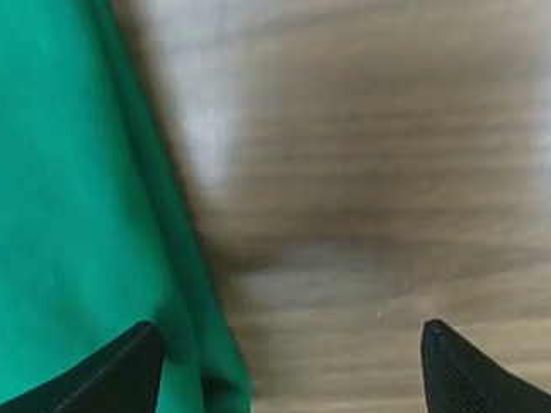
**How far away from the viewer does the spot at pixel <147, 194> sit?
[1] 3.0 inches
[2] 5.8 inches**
2

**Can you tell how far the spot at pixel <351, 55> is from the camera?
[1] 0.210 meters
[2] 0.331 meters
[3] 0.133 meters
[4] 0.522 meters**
3

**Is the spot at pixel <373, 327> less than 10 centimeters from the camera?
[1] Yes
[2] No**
2

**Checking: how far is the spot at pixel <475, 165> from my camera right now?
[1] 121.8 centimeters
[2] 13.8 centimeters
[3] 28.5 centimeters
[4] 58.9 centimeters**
2

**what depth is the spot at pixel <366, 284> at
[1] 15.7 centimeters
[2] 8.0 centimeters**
1

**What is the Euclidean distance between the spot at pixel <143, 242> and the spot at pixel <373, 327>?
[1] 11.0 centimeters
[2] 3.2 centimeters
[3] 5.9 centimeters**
3

